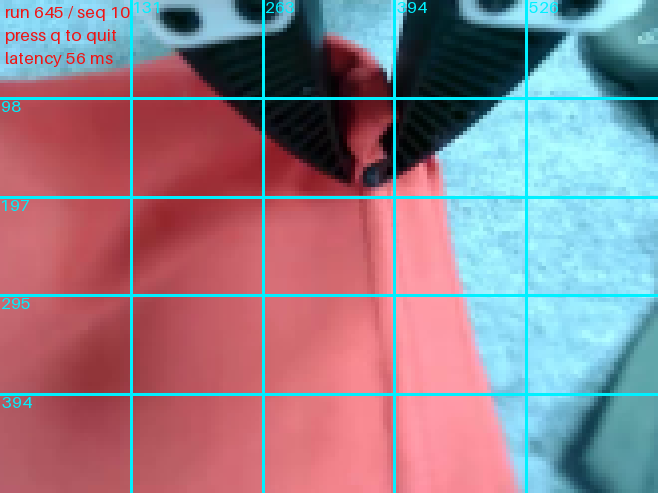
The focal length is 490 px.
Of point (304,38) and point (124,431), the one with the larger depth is point (124,431).
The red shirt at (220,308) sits 131 millimetres from the camera.
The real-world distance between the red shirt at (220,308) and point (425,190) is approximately 69 millimetres.
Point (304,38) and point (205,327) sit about 77 millimetres from each other.
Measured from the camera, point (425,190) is 146 millimetres away.
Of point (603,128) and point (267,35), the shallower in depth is point (267,35).
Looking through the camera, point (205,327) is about 127 millimetres away.
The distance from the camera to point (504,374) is 127 millimetres.
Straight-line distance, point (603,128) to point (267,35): 163 millimetres.
